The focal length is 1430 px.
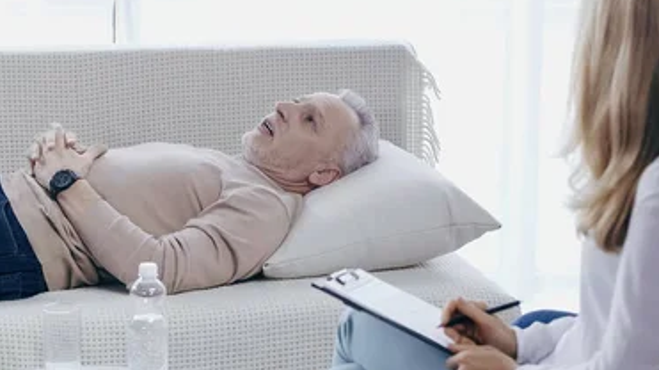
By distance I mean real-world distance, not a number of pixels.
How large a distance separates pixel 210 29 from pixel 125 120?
1.04 m

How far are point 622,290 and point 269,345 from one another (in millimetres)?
1083

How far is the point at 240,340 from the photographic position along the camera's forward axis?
8.13 ft

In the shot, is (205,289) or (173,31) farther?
(173,31)

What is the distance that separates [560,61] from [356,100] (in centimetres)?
161

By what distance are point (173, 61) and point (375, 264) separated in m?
0.69

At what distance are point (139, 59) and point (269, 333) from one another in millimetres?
837

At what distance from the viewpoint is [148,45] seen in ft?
10.3

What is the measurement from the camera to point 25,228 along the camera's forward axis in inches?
104

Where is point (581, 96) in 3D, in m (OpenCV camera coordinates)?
(0.28, -0.10, 1.61)

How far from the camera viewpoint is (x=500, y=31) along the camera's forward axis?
4263 mm

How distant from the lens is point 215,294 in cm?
258

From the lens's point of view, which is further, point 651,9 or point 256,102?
point 256,102

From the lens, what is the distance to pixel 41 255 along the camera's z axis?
2636 mm

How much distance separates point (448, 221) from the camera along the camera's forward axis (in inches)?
108

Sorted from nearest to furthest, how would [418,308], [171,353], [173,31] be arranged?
[418,308] < [171,353] < [173,31]

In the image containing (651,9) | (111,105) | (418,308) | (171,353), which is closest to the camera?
(651,9)

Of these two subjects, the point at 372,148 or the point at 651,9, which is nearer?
the point at 651,9

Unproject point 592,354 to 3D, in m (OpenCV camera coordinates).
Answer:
(0.30, 0.20, 1.65)

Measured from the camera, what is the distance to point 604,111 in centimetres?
158

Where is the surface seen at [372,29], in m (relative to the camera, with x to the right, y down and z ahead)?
(0.12, -0.45, 4.15)

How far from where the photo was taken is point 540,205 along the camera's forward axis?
14.4ft

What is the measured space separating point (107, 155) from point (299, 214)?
0.41 meters
